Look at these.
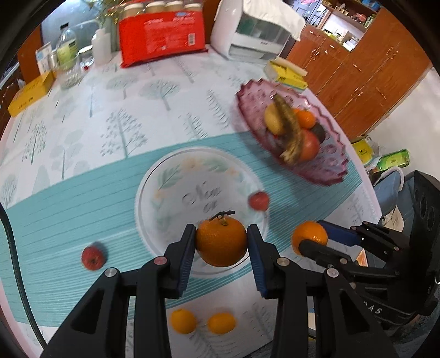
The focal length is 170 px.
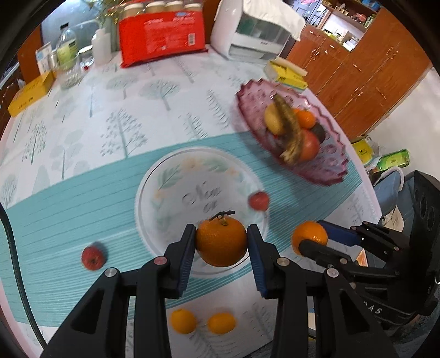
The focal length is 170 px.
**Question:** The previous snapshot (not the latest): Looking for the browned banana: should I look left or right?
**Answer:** right

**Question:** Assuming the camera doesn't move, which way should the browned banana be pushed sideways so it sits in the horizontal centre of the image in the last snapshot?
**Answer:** left

